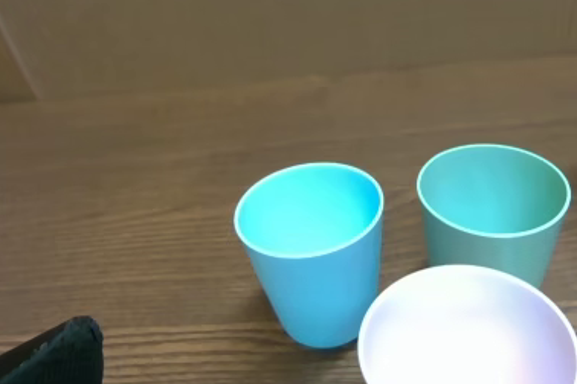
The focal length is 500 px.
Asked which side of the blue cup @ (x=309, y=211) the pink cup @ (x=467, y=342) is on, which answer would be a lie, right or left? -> left
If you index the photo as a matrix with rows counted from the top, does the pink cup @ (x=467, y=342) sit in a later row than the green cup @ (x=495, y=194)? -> yes
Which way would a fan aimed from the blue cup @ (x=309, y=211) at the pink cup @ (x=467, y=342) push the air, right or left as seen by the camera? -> right
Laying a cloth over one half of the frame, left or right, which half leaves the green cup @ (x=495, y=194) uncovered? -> left
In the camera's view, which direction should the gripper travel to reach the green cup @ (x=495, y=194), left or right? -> right
